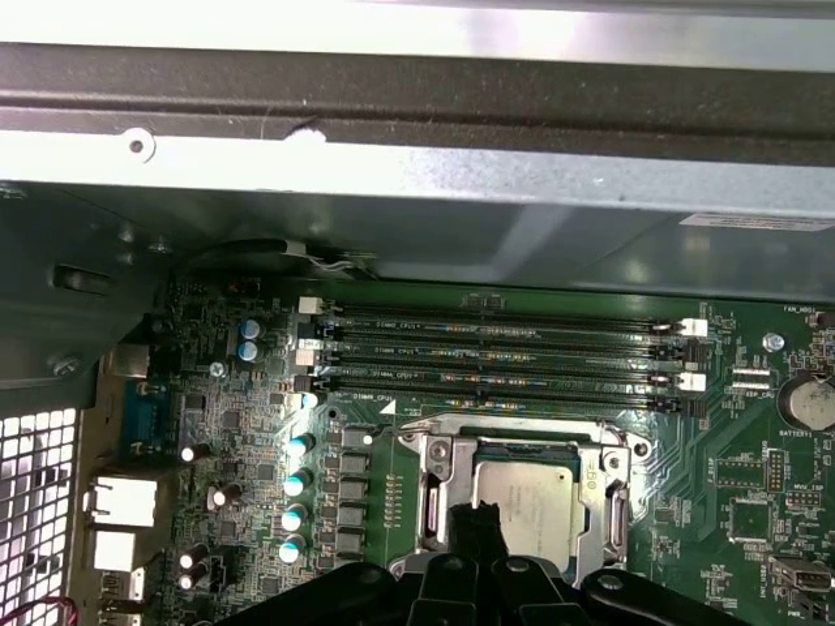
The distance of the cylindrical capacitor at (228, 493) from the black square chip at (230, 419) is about 30 mm.
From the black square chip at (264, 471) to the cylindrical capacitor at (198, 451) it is 27 mm.
